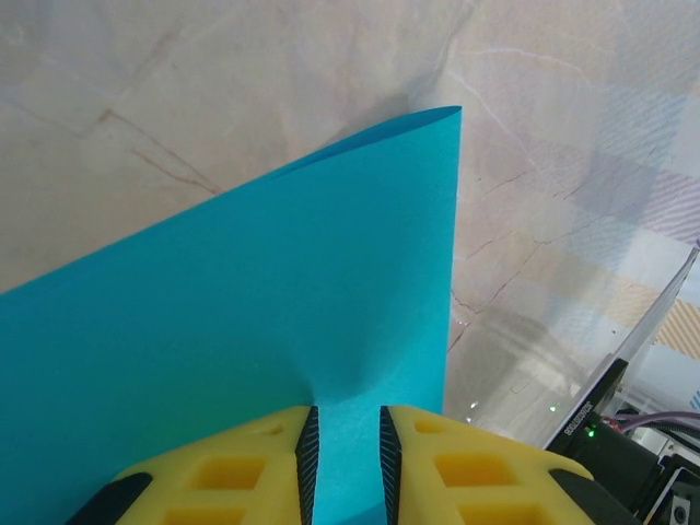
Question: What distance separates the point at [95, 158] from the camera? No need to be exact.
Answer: 4 centimeters.

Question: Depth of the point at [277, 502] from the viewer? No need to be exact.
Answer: 6 centimeters.

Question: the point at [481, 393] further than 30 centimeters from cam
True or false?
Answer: False.

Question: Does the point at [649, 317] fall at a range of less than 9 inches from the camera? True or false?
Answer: False.

